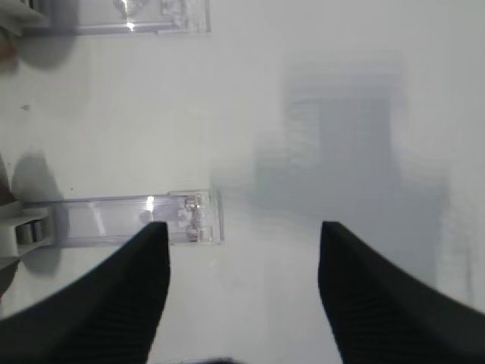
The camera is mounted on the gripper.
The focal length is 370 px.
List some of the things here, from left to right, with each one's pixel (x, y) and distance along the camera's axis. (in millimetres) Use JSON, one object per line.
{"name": "white plastic part", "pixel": [13, 216], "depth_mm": 245}
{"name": "white plastic part", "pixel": [14, 14], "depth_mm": 227}
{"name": "clear plastic case", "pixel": [64, 17], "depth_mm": 250}
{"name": "clear plastic case", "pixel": [192, 217], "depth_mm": 263}

